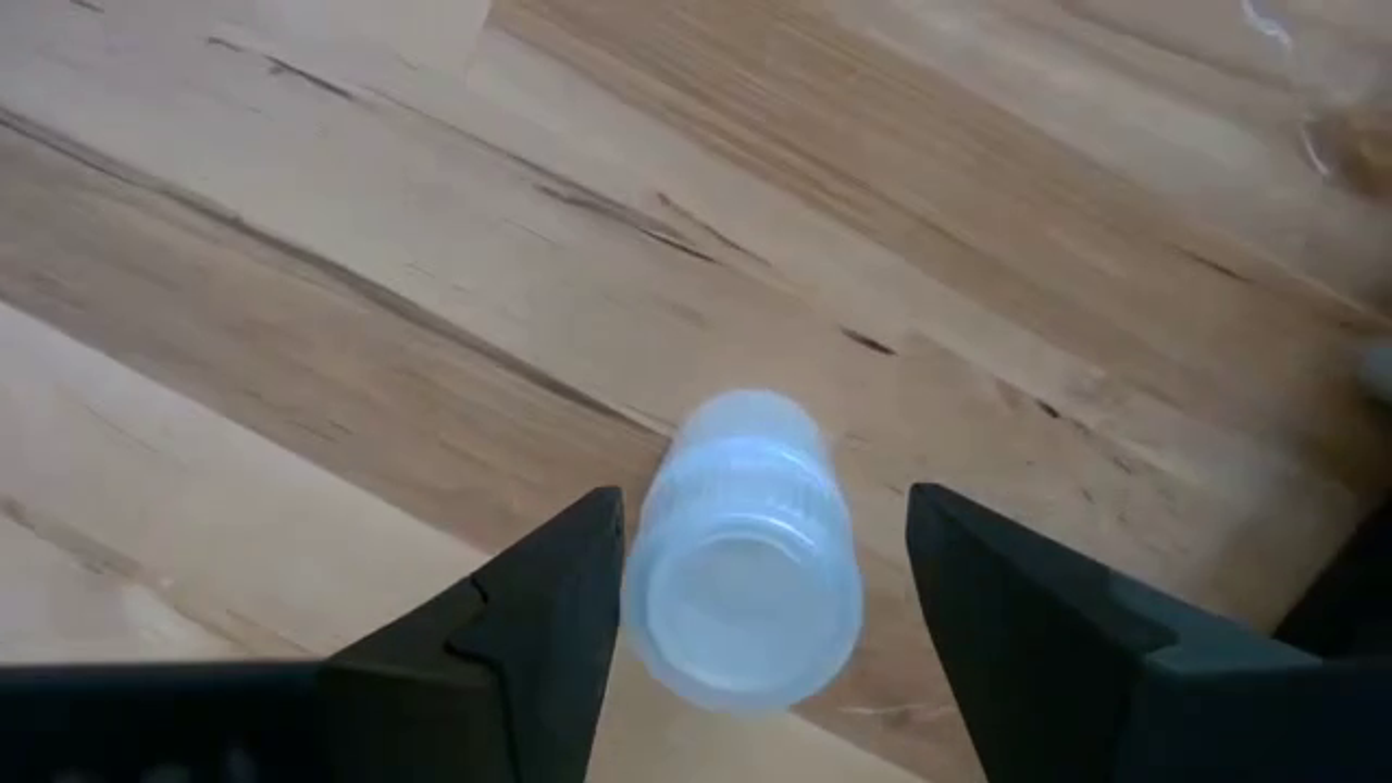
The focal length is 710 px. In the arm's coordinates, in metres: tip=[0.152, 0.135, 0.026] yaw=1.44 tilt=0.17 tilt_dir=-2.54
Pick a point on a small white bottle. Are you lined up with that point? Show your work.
Small white bottle: at (742, 583)
Going straight down, the gripper lands at: (778, 513)
Error right in the image ≈ -0.004 m
Error up in the image ≈ -0.001 m
Image right, in the arm's axes = (cos(yaw), sin(yaw)) = (cos(1.44), sin(1.44)) = (0.130, 0.991)
Image up, in the arm's axes = (-sin(yaw), cos(yaw)) = (-0.991, 0.130)
Move = error right * image right + error up * image up = -0.004 * (0.130, 0.991) + (-0.001) * (-0.991, 0.130) = (0.000, -0.004) m
New position = tip + move = (0.152, 0.135) + (0.000, -0.004) = (0.152, 0.131) m
Distance to move = sqrt(0.000^2 + (-0.004)^2) = 0.004 m
Lined up (within 0.02 m)? 0.004 < 0.02, so yes
